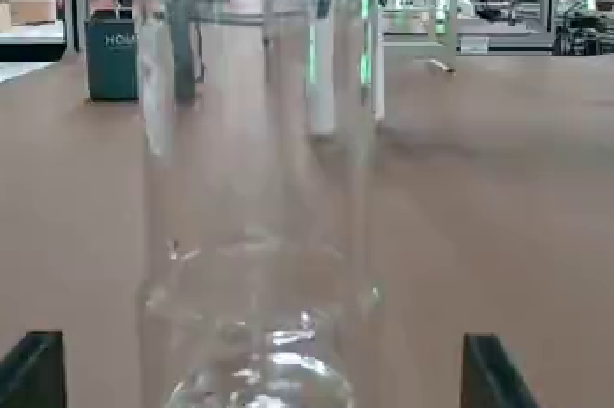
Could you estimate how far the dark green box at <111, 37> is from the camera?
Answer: 32.7 inches
